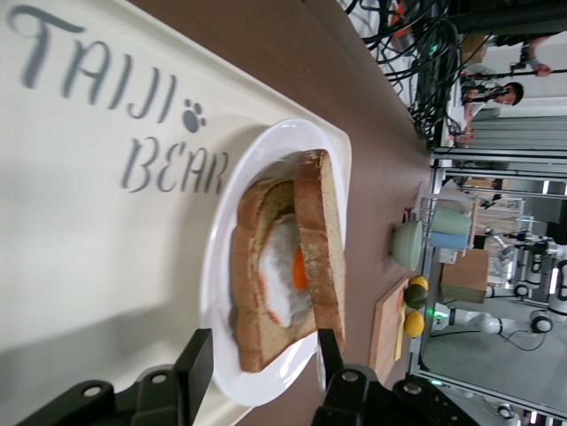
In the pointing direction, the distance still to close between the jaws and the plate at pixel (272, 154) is 96 millimeters.
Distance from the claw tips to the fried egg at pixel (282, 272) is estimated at 84 millimeters.
